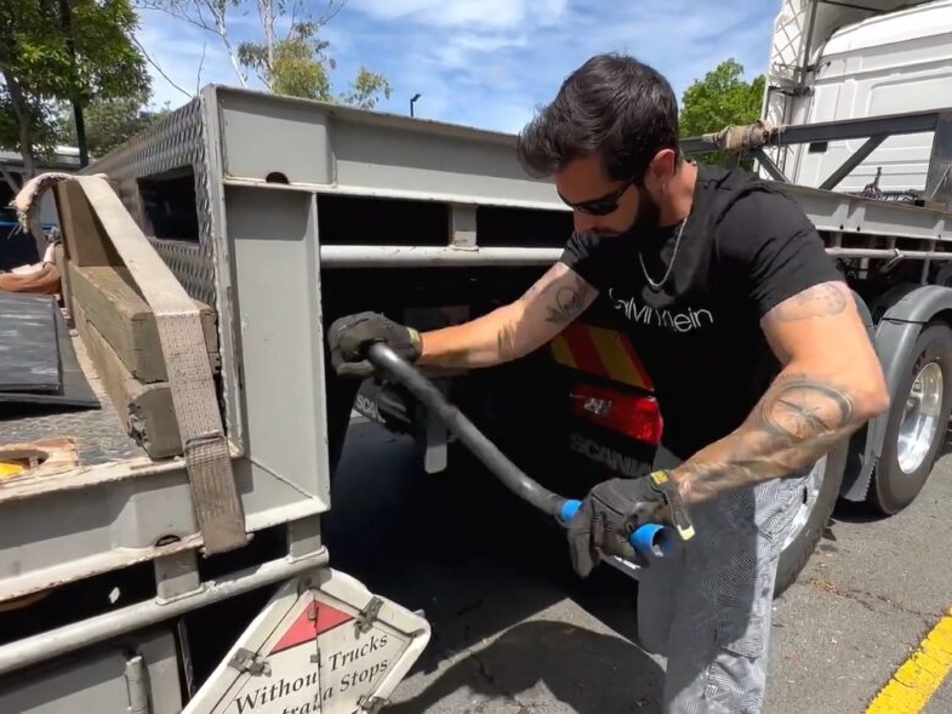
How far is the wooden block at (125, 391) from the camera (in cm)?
123.5
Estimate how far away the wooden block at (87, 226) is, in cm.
218.8
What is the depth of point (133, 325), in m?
1.312
